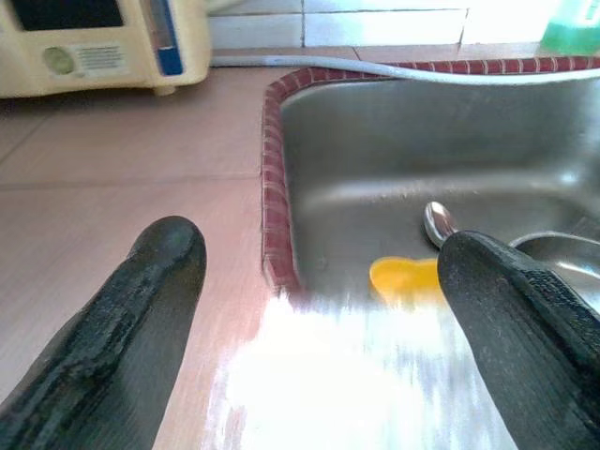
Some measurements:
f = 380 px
Length of the straight line joining the surface at (422, 248) and the spoon located at (440, 222)? Measure in centimeters. Round it.
Straight-line distance, the surface at (422, 248) to the spoon located at (440, 222): 4 cm.

Length of the straight line joining the surface at (514, 50) and the surface at (271, 142)? Measure in centimeters. Round it.
Straight-line distance, the surface at (514, 50) to the surface at (271, 142): 35 cm.

Length of the straight line joining the surface at (142, 170) and the surface at (142, 290)? Measure in centimeters. Round it.
Straight-line distance, the surface at (142, 170) to the surface at (142, 290): 21 cm.

